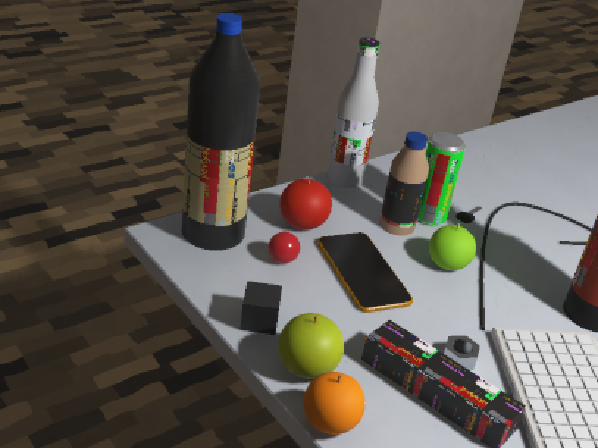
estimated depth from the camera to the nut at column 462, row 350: 98.8cm.
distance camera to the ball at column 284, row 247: 106.9cm.
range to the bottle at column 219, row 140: 100.8cm.
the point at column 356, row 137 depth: 123.0cm.
